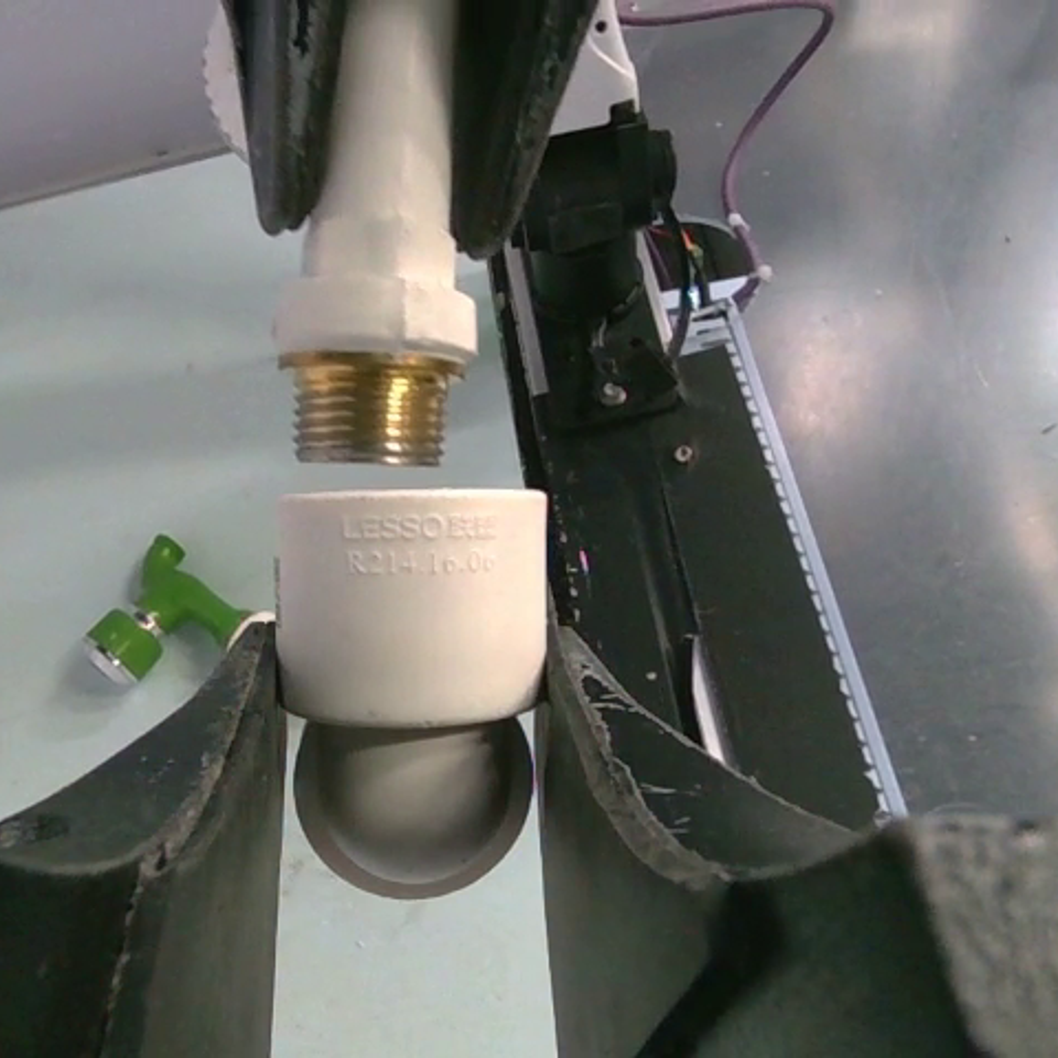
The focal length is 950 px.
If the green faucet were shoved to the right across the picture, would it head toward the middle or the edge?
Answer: the middle
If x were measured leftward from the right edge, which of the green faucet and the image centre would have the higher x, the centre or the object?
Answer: the object
